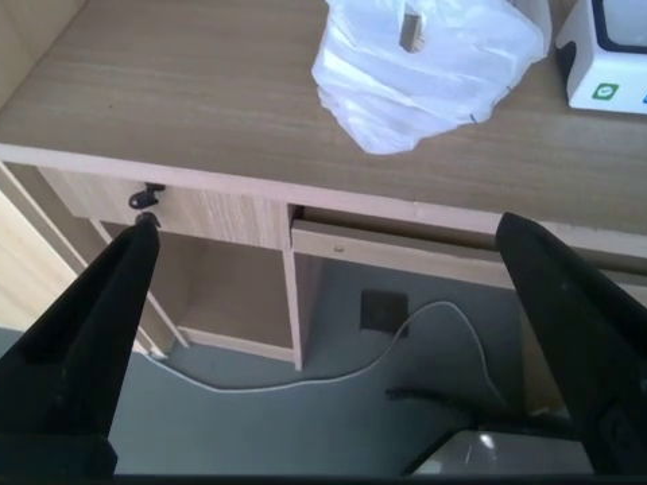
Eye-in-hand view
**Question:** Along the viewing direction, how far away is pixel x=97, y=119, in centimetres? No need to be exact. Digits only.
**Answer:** 42

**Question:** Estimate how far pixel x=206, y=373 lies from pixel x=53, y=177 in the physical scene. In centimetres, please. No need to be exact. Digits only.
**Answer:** 61

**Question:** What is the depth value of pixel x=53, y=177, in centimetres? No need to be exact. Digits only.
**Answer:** 45

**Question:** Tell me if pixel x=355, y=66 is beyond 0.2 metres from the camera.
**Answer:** yes

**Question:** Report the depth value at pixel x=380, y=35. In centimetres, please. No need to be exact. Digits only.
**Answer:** 33

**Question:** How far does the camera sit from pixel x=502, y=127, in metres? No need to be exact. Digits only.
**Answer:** 0.43

